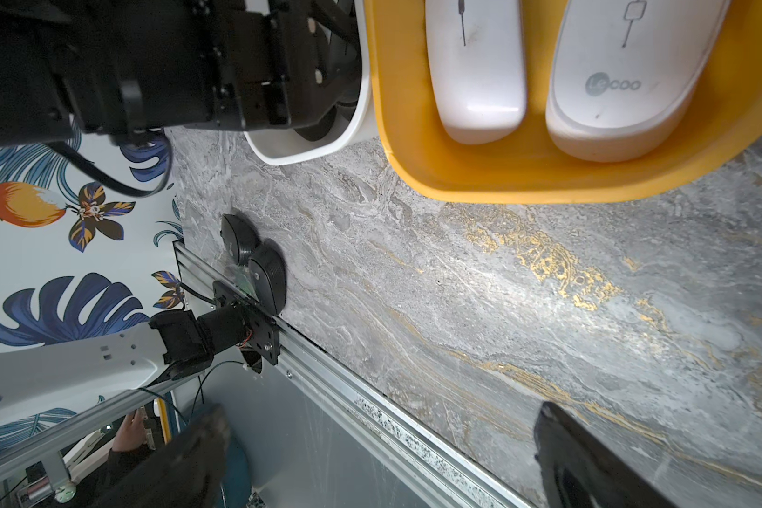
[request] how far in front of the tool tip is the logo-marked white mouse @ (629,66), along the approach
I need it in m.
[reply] The logo-marked white mouse @ (629,66): 0.087 metres.
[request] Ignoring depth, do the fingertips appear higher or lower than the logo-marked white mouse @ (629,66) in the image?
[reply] The fingertips are lower in the image.
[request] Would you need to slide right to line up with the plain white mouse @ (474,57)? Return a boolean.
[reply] true
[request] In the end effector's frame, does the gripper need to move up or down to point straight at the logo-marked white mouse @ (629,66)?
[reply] It's up.
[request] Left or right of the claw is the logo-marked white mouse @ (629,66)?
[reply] It's right for the logo-marked white mouse @ (629,66).
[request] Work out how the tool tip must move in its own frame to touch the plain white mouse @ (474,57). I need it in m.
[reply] The gripper should go 0.047 metres right, 0.097 metres up and 0.135 metres forward.
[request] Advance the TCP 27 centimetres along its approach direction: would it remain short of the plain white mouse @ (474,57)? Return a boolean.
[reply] false
